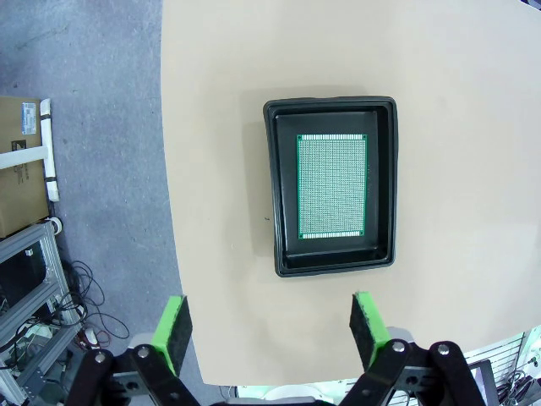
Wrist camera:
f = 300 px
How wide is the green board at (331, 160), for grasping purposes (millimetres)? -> Probably around 79 mm.
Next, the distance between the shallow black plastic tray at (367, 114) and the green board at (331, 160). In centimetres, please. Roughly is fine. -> Best guess: 7 cm.
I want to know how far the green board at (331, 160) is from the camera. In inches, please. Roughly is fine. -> 13 in, roughly.
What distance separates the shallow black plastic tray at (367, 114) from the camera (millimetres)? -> Looks like 315 mm.
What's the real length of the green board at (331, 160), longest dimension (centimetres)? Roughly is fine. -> Roughly 12 cm at its longest.
